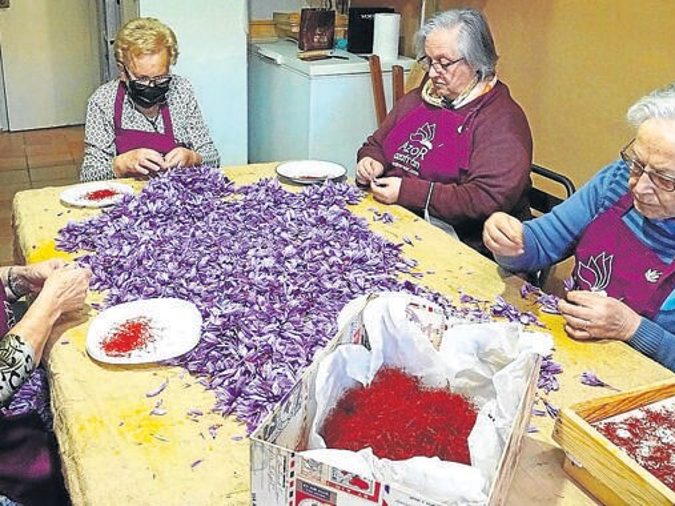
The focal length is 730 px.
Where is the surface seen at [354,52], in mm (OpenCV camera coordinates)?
(97, -1129, 4109)

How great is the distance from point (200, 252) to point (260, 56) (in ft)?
8.79

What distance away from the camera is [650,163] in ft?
5.30

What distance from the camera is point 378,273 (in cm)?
182

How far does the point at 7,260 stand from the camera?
402cm

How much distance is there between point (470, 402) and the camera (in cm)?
121

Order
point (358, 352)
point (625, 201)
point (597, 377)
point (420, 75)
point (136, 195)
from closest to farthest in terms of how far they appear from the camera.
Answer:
point (358, 352) < point (597, 377) < point (625, 201) < point (136, 195) < point (420, 75)

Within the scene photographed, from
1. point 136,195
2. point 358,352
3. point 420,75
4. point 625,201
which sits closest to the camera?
point 358,352

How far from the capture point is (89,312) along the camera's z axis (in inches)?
65.1

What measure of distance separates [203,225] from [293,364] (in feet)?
2.56

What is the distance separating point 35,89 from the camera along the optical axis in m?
6.39

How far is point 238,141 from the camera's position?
13.8ft

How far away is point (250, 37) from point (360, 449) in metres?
3.80

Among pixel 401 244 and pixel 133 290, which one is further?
pixel 401 244

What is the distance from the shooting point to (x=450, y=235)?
2.39 metres

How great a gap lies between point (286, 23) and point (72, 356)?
10.8 ft

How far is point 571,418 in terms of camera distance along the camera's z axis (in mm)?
1135

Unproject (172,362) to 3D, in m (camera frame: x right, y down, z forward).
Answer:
(-0.33, 0.22, 1.45)

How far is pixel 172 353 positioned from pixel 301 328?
27cm

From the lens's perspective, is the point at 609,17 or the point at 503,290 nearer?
the point at 503,290

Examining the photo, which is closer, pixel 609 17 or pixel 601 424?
pixel 601 424

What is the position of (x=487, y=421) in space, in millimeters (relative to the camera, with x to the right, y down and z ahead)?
(219, 245, 1070)

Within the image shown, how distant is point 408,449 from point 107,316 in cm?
81
